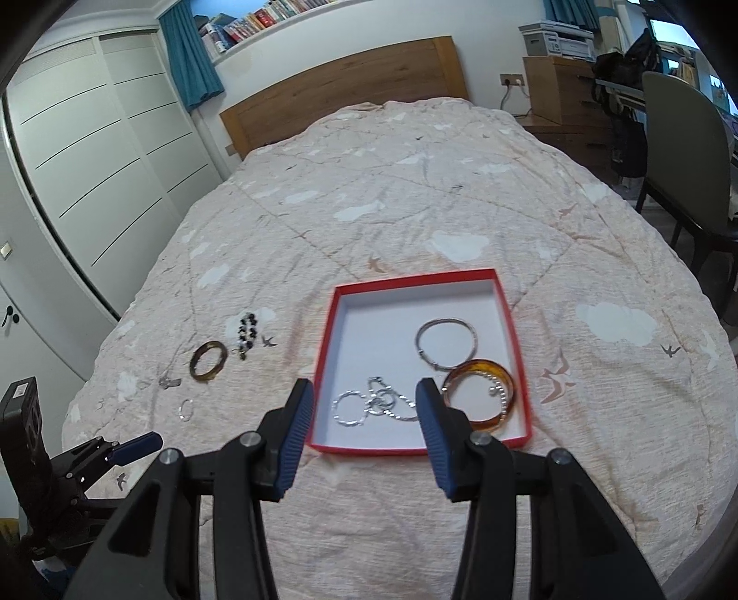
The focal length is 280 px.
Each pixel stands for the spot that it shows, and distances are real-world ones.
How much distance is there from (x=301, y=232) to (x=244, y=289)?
0.188 m

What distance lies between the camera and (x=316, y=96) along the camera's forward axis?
4.435 feet

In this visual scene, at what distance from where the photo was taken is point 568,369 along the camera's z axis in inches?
9.02

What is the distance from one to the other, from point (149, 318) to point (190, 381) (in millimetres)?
356

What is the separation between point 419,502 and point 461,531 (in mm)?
47

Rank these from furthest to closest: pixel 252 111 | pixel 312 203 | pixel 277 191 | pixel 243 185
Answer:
pixel 252 111
pixel 243 185
pixel 277 191
pixel 312 203

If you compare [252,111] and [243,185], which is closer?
[243,185]

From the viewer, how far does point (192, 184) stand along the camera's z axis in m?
1.490

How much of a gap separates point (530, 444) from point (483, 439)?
18.8 cm

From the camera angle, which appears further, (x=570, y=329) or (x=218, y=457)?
(x=570, y=329)

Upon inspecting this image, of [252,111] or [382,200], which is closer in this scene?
[382,200]

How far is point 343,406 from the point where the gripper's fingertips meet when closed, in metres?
0.179

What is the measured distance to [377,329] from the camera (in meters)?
0.350

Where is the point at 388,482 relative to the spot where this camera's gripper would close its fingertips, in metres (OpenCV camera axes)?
(0.020, 0.115, 0.090)

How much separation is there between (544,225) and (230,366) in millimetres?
543

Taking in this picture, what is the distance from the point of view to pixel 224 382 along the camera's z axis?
1.202 feet

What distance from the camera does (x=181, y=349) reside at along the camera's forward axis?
0.443 m

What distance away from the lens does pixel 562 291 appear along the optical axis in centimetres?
29.0

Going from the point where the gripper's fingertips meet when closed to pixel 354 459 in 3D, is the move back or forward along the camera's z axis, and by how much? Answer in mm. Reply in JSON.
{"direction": "forward", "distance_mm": 111}

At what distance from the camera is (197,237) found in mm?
875

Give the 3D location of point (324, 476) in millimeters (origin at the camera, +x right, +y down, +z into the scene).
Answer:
(-39, 159, 240)

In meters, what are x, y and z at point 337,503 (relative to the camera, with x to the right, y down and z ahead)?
(-0.025, 0.177, 0.218)

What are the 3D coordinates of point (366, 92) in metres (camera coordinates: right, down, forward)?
(0.008, -1.306, 1.319)

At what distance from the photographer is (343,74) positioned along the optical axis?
1244 millimetres

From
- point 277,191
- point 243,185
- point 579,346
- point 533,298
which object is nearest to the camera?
point 579,346

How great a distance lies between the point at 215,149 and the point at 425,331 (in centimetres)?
216.9

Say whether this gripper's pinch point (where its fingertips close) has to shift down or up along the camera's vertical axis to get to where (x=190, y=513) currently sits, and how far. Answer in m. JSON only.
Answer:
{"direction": "down", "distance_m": 0.019}
